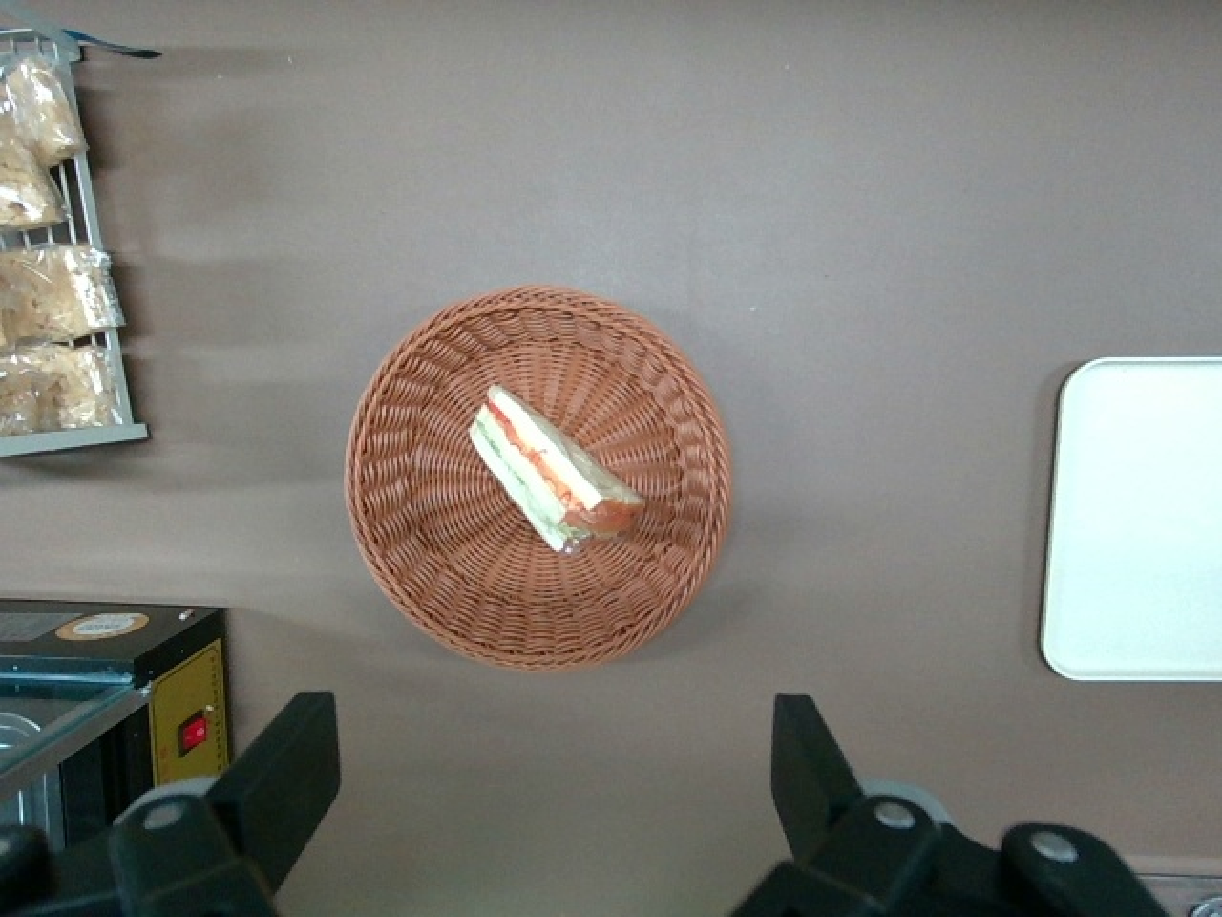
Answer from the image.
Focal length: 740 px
Horizontal move in the image needed to bring the tray at (1146, 516) to the sandwich: left.
The horizontal direction the basket at (411, 554) must move in the image to reach the tray at (1146, 516) is right.
